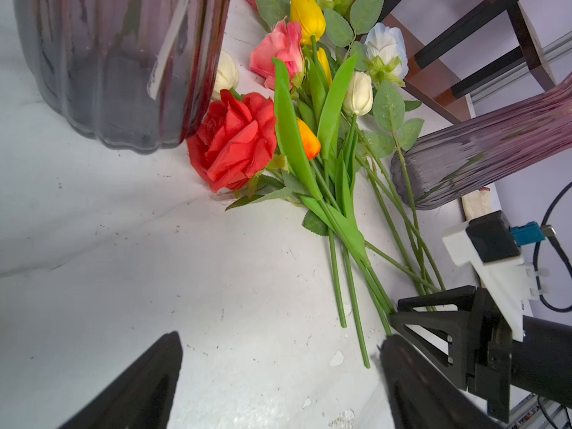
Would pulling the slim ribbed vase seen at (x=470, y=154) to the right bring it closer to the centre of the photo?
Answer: no
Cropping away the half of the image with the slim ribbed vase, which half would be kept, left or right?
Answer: left
